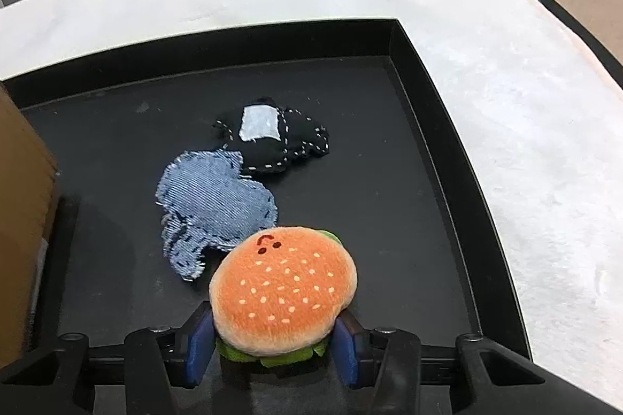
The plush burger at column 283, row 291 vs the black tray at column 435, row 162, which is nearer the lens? the plush burger
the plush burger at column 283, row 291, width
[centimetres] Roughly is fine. 5 centimetres
